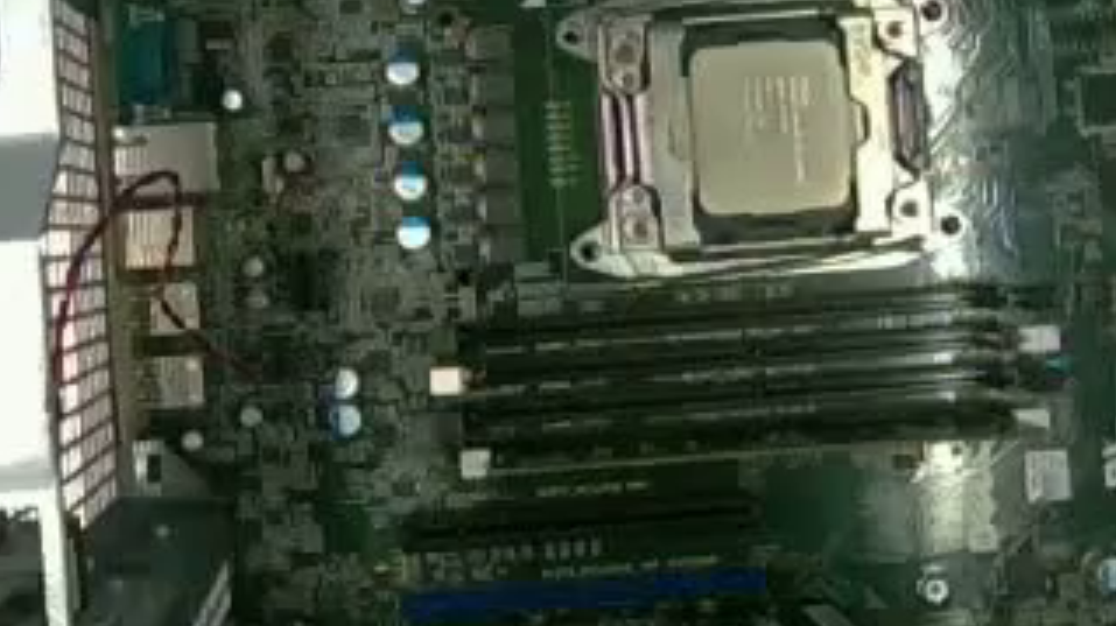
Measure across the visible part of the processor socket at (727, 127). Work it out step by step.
Real size ≈ 8.4 cm
Edge pixels: (601, 134), (926, 117)
Size in the image = √((926 − 601)² + (134 − 117)²) = 325 px
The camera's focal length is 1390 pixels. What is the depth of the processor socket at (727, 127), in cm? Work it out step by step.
Distance = focal length × real size / size in the image = 1390 × 8.4 / 325 = 35.9 cm
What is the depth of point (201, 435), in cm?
34.7
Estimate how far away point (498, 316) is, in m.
0.354
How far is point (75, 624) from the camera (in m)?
0.205
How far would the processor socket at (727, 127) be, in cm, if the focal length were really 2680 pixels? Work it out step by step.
Distance = focal length × real size / size in the image = 2680 × 8.4 / 325 = 69.3 cm
